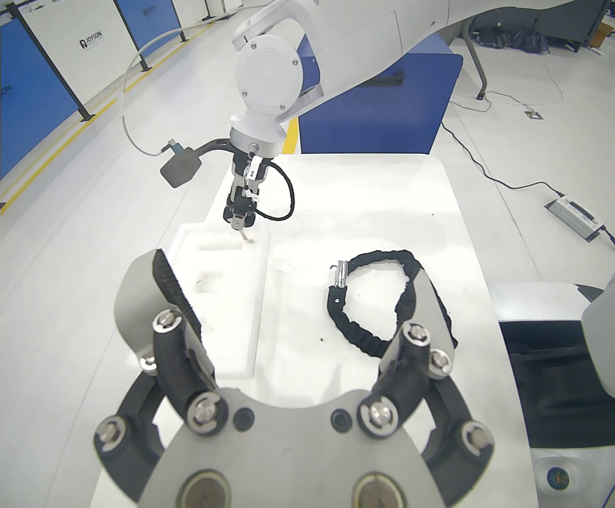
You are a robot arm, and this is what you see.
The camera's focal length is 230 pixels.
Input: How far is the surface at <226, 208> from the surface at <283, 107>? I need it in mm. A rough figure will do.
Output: Looks like 180 mm.
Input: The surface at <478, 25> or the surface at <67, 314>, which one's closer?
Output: The closer one is the surface at <67, 314>.
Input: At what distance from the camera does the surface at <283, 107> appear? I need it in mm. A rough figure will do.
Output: Roughly 267 mm.
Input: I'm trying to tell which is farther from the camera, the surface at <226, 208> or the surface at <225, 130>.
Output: Probably the surface at <225, 130>.
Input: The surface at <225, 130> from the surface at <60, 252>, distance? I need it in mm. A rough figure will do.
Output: About 1556 mm, straight-line.
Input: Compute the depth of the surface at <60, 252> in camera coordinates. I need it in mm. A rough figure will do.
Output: Looks like 1450 mm.
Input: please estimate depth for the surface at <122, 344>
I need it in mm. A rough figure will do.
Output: Its depth is about 1082 mm.
